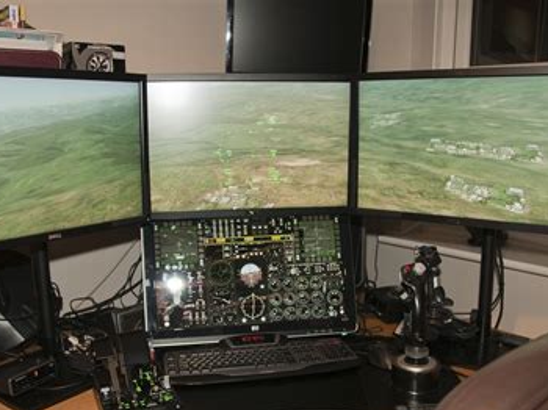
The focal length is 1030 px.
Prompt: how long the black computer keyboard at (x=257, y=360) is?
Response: approx. 0.43 meters

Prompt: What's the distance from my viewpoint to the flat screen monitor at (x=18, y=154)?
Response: approx. 2.15 meters

